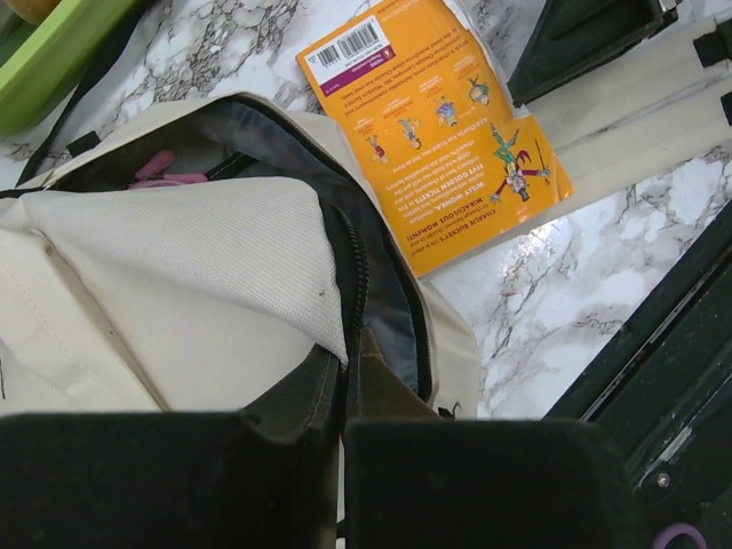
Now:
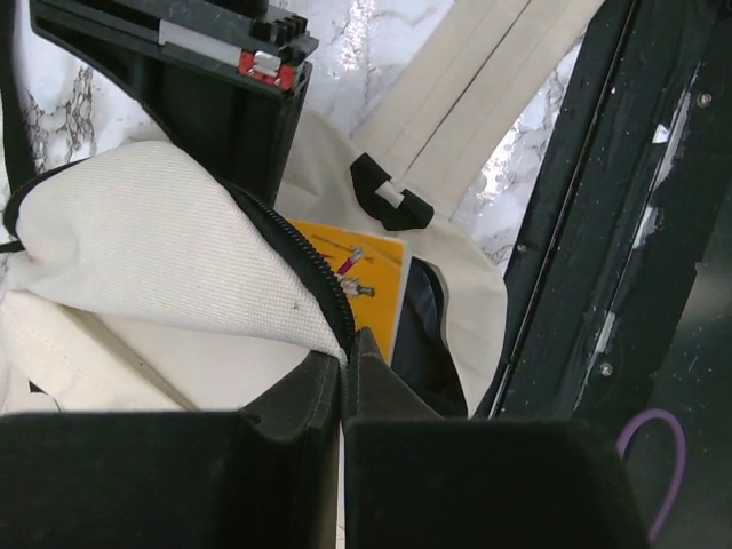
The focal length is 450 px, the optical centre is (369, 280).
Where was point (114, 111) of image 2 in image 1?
[310, 34]
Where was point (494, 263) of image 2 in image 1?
[599, 333]
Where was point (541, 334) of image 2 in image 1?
[614, 419]
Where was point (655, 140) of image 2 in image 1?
out of view
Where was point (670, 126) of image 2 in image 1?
out of view
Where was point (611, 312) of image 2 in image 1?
[688, 426]
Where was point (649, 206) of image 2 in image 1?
out of view
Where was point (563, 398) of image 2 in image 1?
hidden
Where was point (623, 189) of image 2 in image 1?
out of view
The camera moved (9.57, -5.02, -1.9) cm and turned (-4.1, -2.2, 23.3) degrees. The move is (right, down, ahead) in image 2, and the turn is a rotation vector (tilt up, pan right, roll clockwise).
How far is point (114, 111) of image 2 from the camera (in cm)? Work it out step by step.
Same point in image 1: (310, 34)
Lens distortion: small
With the camera's turn undone = (310, 34) rotated by (4.1, 2.2, -23.3) degrees = (223, 36)
Shift in x = 223 - 114 = 109 px
Pixels from centre = 223 - 369 = -146 px
Depth = (focal length · move right - pixels from centre · move ahead) / shift = (450 · 9.57 - (-146) · (-1.9)) / 109 = (4306.5 - 277.4) / 109 = 4029.1 / 109 = 37.0 cm
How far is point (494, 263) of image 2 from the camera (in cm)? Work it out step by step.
Same point in image 1: (599, 333)
Lens distortion: small
With the camera's turn undone = (599, 333) rotated by (4.1, 2.2, -23.3) degrees = (617, 201)
Shift in x = 617 - 494 = 123 px
Pixels from centre = 617 - 369 = 248 px
Depth = (focal length · move right - pixels from centre · move ahead) / shift = (450 · 9.57 - 248 · (-1.9)) / 123 = (4306.5 - (-471.2)) / 123 = 4777.7 / 123 = 38.8 cm
